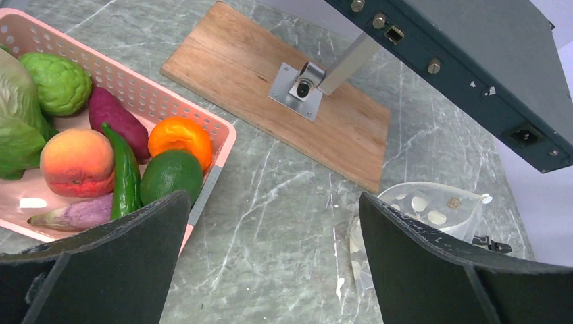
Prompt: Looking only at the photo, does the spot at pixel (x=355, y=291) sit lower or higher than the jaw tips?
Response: Lower.

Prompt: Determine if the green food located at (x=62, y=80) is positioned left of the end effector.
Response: Yes.

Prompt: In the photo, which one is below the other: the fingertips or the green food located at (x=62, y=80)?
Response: The fingertips.

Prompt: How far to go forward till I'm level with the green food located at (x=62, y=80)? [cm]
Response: 20.0 cm.

